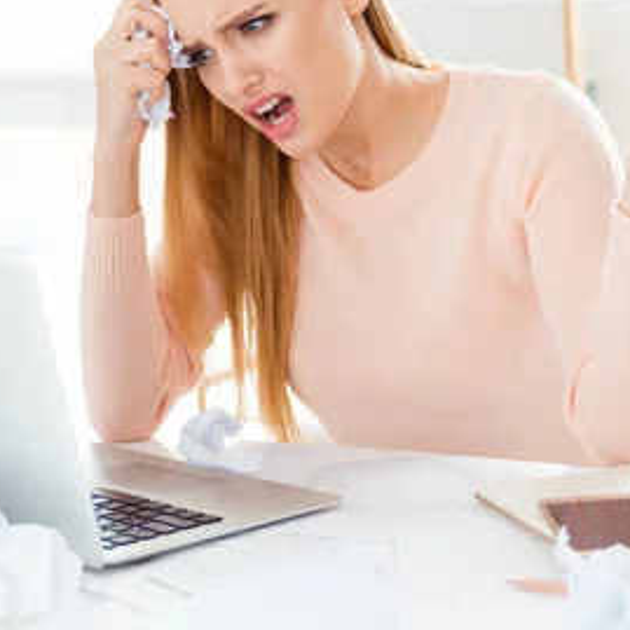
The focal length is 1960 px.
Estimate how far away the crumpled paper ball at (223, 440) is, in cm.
164.1
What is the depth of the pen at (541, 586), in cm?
127.1
